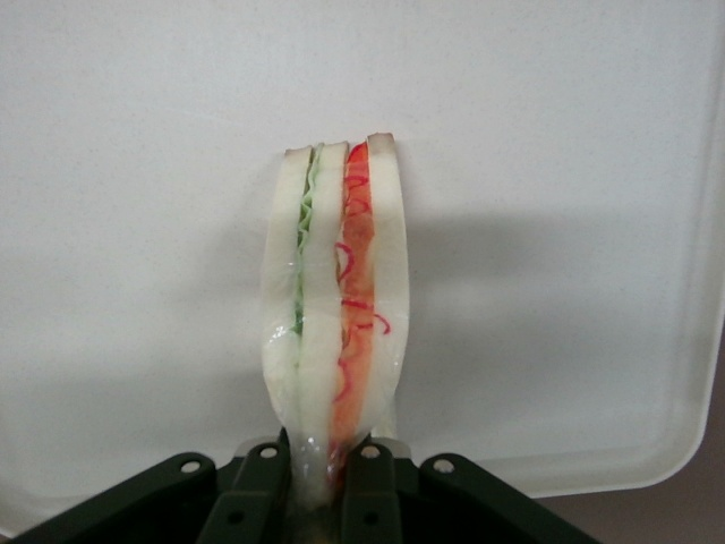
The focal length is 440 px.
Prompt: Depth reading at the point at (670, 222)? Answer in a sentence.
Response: The distance from the camera to the point at (670, 222) comes out to 210 mm.

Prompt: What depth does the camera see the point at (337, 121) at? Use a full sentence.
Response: The z-distance from the camera to the point at (337, 121) is 191 mm.

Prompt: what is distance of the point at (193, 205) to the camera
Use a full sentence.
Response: Judging by eye, the point at (193, 205) is 197 mm from the camera.

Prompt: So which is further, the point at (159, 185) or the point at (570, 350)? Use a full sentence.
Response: Between the point at (159, 185) and the point at (570, 350), the greater distance from the camera belongs to the point at (570, 350).

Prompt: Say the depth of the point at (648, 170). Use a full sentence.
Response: From where the picture was taken, the point at (648, 170) is about 203 mm away.

